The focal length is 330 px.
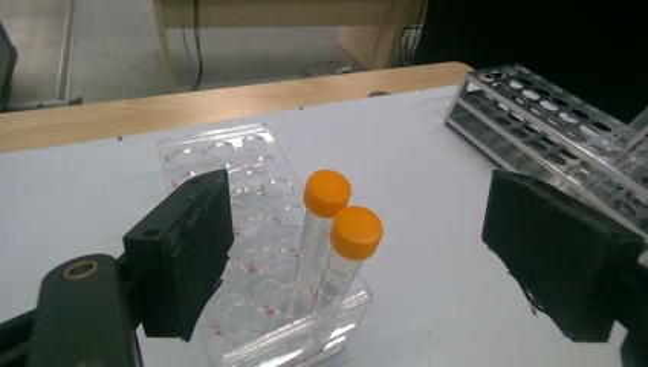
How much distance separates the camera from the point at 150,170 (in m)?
0.303

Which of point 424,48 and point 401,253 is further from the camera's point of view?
point 424,48

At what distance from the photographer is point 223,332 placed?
0.484ft

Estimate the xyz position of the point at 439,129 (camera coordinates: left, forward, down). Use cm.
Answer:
(-14.7, 42.3, -7.0)

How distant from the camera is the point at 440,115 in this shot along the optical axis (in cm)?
44.8

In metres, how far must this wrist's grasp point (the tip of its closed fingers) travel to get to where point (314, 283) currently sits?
0.079

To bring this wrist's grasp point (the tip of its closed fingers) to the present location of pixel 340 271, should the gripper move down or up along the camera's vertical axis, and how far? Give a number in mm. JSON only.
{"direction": "down", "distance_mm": 37}

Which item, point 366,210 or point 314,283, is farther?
point 314,283

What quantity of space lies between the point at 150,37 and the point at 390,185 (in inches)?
84.25

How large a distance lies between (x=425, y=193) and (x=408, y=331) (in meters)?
0.146

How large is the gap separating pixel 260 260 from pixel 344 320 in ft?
0.179

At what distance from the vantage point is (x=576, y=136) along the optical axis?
0.322 meters

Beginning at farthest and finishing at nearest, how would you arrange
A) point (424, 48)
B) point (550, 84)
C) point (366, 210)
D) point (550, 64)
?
point (424, 48) > point (550, 64) > point (550, 84) > point (366, 210)

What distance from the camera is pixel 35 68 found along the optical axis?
5.121 ft

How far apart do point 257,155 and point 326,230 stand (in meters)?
0.099

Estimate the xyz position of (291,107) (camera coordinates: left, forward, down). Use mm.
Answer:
(44, 446, -102)

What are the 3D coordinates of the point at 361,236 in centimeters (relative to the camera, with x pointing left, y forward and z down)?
(-1.5, 13.3, 2.1)

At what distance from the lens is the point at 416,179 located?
34.8cm

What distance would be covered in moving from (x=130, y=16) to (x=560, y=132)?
2565mm

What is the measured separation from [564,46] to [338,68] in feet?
4.130

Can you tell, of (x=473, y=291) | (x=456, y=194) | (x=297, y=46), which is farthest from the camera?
(x=297, y=46)

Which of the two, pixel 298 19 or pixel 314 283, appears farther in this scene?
pixel 298 19

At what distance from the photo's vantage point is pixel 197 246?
74 mm

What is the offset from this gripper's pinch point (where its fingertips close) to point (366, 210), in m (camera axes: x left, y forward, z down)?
(-0.008, 0.032, 0.009)

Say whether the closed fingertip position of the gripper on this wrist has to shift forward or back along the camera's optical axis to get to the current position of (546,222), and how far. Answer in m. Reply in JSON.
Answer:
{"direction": "back", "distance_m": 0.035}

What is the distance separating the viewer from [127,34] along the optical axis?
1.947 meters

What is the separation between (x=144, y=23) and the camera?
207.8 centimetres
